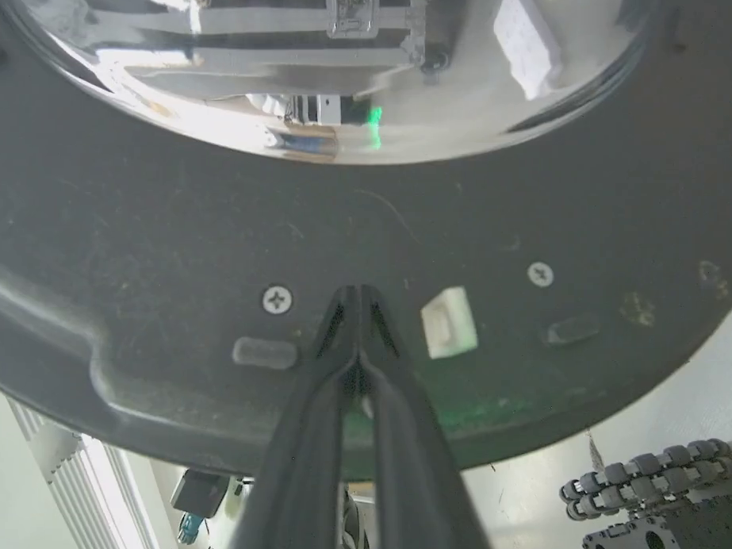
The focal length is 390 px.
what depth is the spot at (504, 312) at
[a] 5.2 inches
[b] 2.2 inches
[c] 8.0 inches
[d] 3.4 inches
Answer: [a]
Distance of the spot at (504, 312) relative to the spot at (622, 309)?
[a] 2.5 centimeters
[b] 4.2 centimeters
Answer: [b]
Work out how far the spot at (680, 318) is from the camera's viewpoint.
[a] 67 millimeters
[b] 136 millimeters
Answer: [b]
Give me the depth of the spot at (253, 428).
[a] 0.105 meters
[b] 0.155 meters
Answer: [a]
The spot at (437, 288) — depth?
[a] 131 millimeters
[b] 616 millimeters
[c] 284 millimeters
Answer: [a]
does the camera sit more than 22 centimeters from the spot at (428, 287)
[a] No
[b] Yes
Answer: [a]
